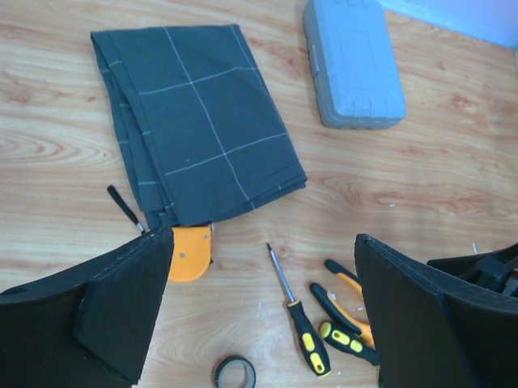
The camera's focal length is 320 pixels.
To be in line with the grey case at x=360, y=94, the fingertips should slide 12.2 centimeters right.
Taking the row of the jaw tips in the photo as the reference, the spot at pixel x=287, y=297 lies below it.
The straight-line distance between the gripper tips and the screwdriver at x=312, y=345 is 24.8 centimeters.
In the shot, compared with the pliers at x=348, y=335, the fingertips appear higher.
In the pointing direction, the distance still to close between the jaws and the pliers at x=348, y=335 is 3.0 centimeters.
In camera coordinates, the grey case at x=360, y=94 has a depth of 41.6 centimeters.
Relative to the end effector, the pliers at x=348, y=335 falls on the right.
